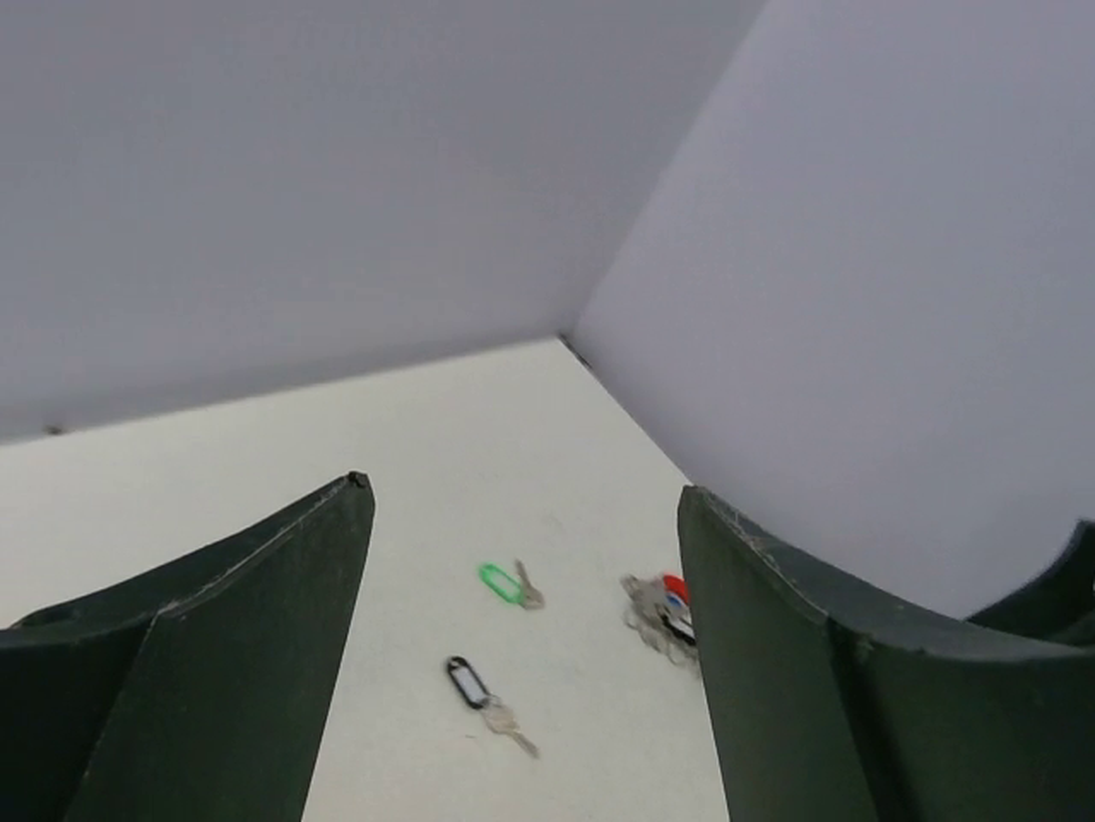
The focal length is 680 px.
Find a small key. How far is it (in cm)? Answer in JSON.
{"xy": [500, 718], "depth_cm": 53.8}
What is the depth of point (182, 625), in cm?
7.5
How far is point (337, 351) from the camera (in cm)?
70.3
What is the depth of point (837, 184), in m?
0.727
